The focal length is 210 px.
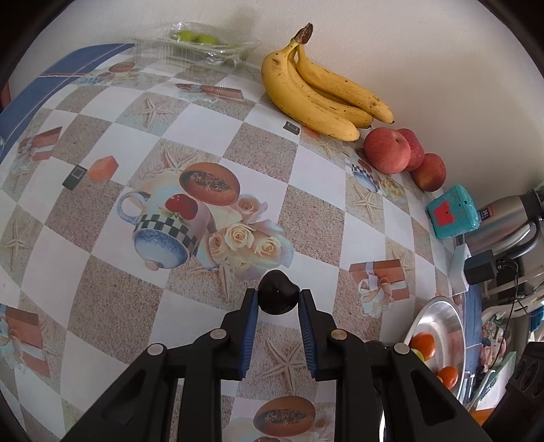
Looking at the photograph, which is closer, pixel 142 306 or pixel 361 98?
pixel 142 306

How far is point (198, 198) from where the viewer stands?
0.514 feet

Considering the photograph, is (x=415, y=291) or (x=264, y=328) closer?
(x=264, y=328)

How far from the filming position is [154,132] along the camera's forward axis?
0.16 m

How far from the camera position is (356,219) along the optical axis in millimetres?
213

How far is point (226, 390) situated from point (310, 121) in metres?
0.29

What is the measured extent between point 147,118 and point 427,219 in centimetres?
43.6

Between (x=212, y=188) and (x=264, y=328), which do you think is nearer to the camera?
(x=264, y=328)

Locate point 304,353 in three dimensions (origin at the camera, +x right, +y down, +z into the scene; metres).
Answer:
(0.022, 0.089, 0.145)

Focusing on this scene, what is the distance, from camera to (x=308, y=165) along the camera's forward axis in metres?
0.21

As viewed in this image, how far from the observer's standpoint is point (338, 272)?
7.16 inches

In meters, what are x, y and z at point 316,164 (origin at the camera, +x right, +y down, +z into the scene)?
(0.044, -0.082, 0.217)

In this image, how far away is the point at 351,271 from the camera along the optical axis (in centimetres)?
18.8

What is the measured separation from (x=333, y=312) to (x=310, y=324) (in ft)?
0.29

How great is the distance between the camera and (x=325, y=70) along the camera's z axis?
220 mm

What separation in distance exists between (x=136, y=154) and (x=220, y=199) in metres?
0.09

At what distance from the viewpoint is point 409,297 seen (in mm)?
212

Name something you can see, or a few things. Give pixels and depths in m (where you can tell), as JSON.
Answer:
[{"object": "small dark rounded fruit", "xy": [277, 300], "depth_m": 0.119}, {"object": "steel flask", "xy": [510, 221]}]
